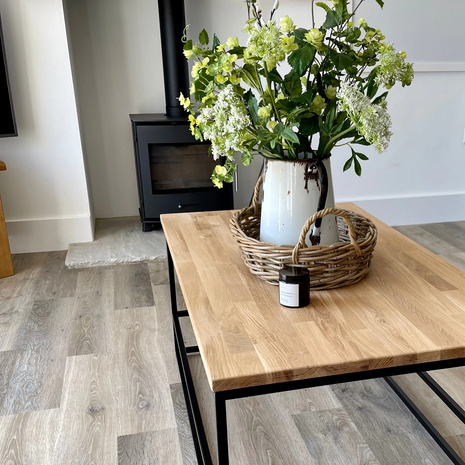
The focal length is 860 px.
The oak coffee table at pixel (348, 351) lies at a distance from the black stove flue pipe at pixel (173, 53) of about 2.8m.
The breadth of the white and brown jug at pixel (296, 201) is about 0.2m.
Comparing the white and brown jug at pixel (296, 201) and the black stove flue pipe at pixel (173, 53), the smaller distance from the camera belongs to the white and brown jug.
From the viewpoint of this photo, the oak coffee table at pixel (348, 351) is 1.8m away.
